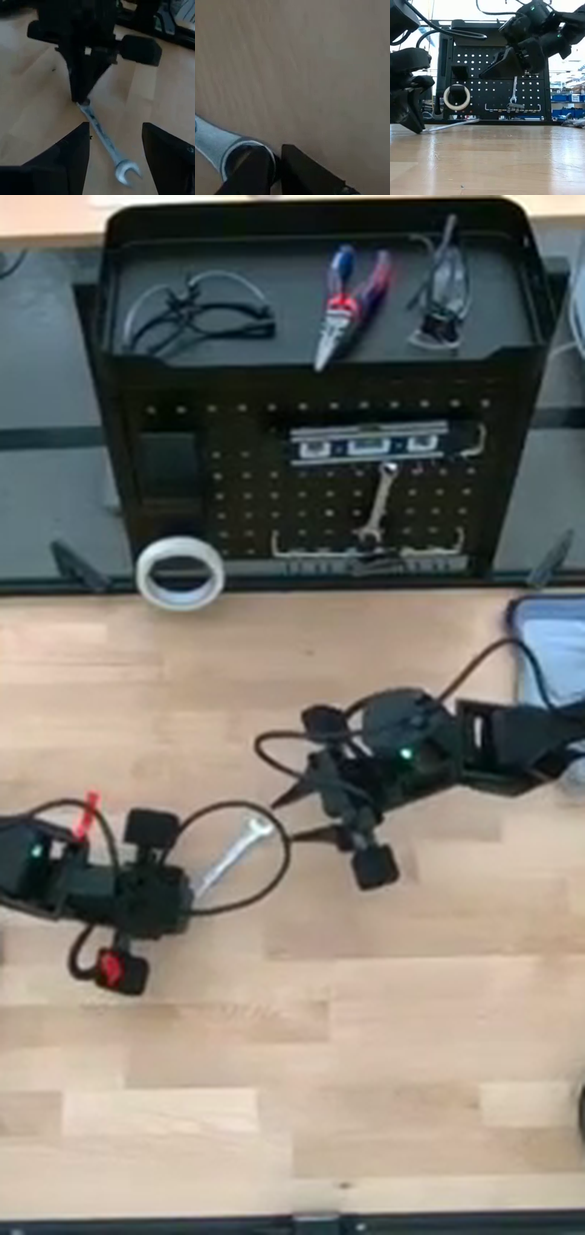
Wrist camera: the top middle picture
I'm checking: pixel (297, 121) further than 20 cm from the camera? No.
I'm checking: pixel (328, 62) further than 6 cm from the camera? Yes.
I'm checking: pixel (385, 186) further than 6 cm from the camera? Yes.
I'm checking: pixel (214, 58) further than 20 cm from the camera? No.
